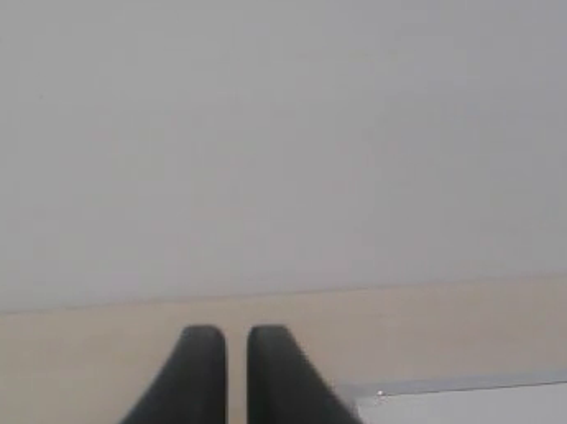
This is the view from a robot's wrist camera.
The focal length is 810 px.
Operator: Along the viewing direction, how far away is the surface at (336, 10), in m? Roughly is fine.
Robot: 0.62m
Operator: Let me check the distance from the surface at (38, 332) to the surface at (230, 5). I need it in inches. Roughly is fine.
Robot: 12in
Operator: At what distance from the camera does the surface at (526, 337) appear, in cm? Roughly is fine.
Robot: 62cm
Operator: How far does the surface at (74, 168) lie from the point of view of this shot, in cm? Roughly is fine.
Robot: 66cm
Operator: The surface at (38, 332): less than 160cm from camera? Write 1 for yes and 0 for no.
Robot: 1
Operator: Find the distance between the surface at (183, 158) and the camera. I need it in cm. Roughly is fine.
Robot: 67cm
